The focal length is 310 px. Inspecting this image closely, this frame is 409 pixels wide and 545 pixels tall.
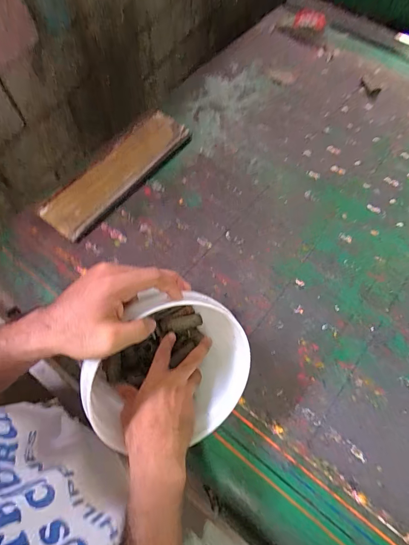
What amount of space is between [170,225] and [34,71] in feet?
2.604

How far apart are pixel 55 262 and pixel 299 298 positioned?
1.603ft

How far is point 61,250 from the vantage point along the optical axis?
0.633 m

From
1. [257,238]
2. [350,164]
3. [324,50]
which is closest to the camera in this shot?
[257,238]

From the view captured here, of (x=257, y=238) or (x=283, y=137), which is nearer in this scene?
(x=257, y=238)

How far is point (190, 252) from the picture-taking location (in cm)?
64.6

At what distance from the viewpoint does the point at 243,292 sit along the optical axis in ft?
2.002

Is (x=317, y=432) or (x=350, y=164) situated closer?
(x=317, y=432)

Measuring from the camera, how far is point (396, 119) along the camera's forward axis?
804 mm

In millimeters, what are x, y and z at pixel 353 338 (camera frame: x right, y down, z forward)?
(276, 122, 577)

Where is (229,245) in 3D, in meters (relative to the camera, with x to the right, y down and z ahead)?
(0.053, -0.056, 0.658)

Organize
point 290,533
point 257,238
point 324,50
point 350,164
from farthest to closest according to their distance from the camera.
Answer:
point 324,50 → point 350,164 → point 257,238 → point 290,533

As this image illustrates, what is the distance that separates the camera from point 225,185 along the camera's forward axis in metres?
0.721

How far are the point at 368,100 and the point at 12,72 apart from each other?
109.0cm

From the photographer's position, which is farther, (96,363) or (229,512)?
(229,512)

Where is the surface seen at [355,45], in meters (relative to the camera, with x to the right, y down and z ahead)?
(0.448, -0.672, 0.922)

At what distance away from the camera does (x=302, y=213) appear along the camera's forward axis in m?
0.693

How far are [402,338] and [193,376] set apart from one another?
1.356ft

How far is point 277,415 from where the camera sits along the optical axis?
20.70 inches

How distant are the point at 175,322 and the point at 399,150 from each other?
70.2 cm

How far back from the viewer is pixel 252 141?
2.515 ft

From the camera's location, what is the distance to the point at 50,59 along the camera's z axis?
37.71 inches

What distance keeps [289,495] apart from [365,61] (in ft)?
3.544
